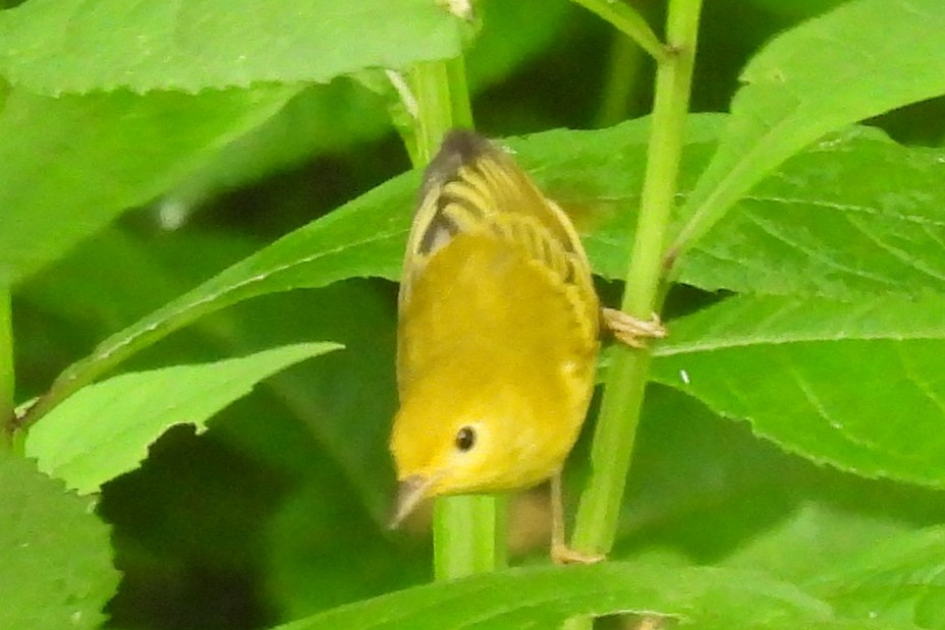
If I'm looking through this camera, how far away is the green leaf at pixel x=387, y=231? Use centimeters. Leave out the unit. 58.0
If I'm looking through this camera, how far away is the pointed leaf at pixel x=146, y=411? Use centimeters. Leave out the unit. 62.5
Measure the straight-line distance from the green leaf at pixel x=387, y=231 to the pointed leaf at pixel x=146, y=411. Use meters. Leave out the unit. 0.092
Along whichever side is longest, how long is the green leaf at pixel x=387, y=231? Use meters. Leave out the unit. 0.180
